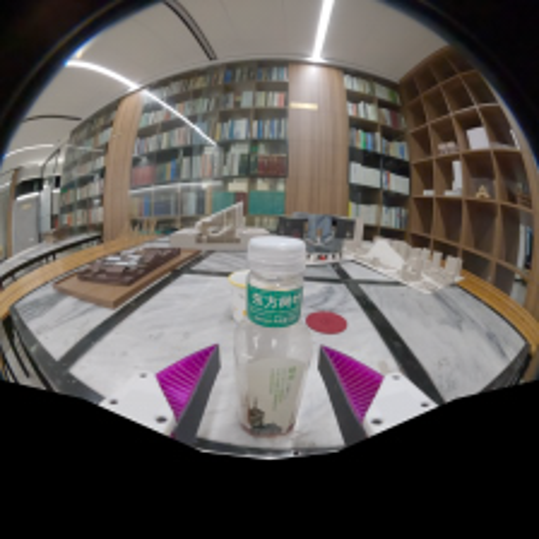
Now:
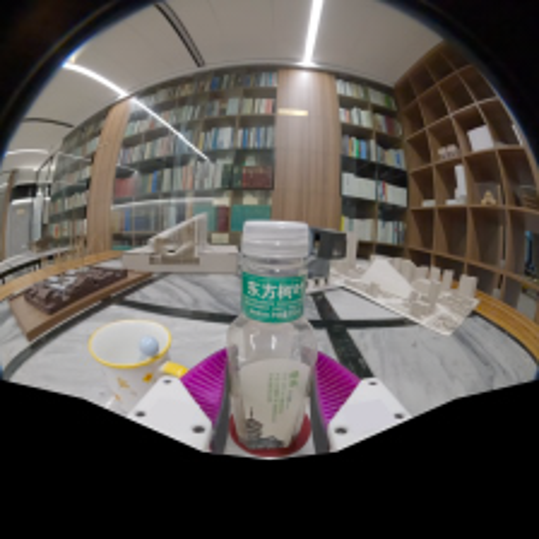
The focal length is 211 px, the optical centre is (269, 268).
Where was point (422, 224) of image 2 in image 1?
[423, 211]
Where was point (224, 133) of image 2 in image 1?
[240, 124]
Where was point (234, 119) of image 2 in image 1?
[249, 111]
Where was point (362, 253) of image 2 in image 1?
[367, 235]
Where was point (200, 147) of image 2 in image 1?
[217, 138]
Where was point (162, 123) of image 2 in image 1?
[177, 116]
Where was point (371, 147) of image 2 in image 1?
[377, 139]
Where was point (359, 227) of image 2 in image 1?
[365, 212]
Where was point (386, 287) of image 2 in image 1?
[384, 261]
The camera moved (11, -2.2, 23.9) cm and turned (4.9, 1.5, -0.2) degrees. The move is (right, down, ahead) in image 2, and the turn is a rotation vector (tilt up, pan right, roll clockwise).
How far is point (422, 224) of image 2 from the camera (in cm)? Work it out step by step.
Same point in image 1: (423, 211)
Lens distortion: too large to triangulate
Depth: about 211.2 cm
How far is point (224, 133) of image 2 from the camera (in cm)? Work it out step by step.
Same point in image 1: (240, 124)
Lens distortion: too large to triangulate
Depth: about 204.3 cm
